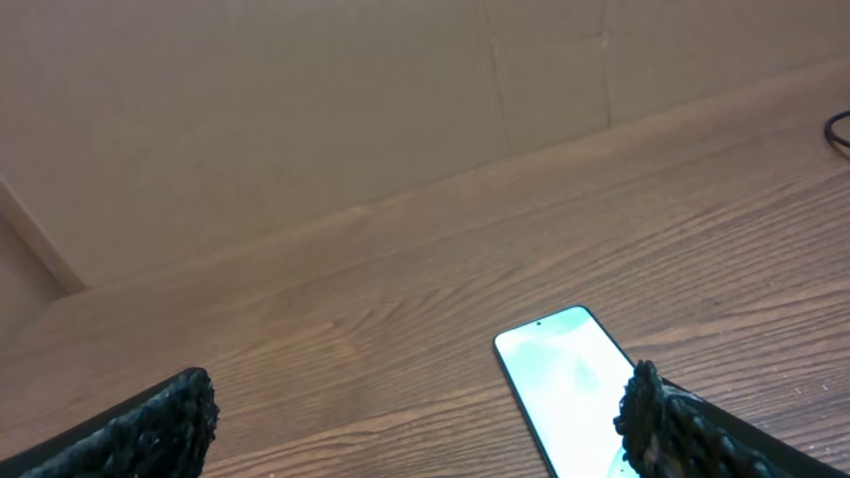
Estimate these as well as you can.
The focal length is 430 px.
Operator: How much approach distance remains between the fingertips and the phone seen at [567, 367]? Report lengths in cm. Roughly is fine.
Robot: Roughly 15 centimeters ahead of the tips.
Operator: How far apart sideways are the gripper tips and the phone seen at [567, 367], and in what direction? Report lengths in cm. Roughly is fine.
Robot: Something like 9 centimeters right.
